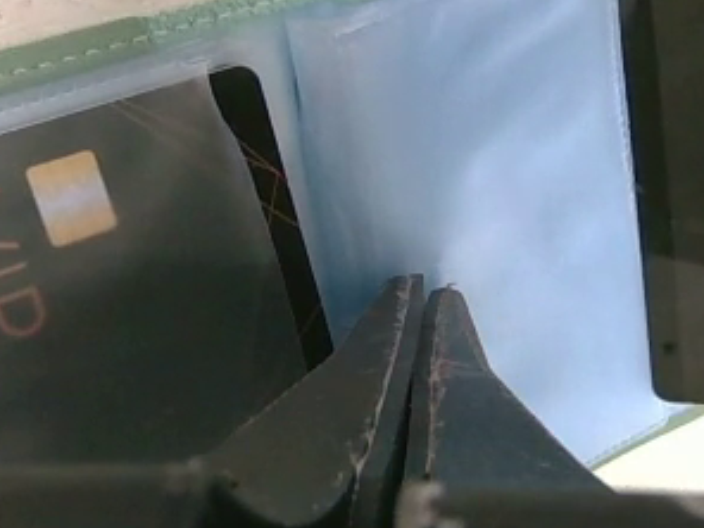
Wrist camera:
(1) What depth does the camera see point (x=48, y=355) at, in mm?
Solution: Maybe 137 millimetres.
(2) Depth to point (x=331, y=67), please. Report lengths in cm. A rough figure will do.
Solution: That's 14 centimetres.
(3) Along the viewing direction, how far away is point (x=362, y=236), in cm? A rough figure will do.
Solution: Maybe 15 centimetres.
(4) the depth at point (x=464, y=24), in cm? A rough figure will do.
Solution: About 14 centimetres from the camera.
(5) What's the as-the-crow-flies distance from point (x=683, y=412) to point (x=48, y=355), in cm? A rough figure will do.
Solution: Around 12 centimetres.
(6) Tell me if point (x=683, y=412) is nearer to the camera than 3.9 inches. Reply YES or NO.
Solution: NO.
